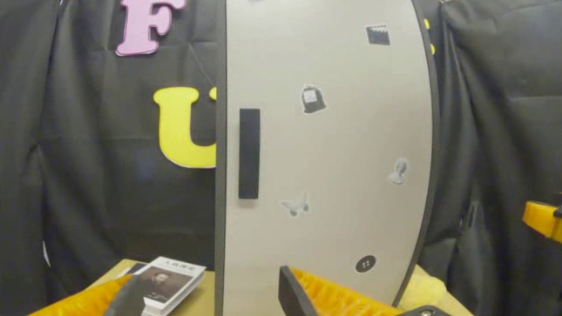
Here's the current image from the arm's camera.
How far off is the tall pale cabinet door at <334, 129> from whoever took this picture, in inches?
17.5 inches
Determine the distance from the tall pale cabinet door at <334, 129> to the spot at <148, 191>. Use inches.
31.6 inches
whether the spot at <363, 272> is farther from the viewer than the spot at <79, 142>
no
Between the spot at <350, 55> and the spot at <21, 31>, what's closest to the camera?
the spot at <350, 55>
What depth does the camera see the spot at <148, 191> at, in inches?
37.8 inches
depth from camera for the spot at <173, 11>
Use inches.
37.8 inches
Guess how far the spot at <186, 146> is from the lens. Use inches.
38.3 inches
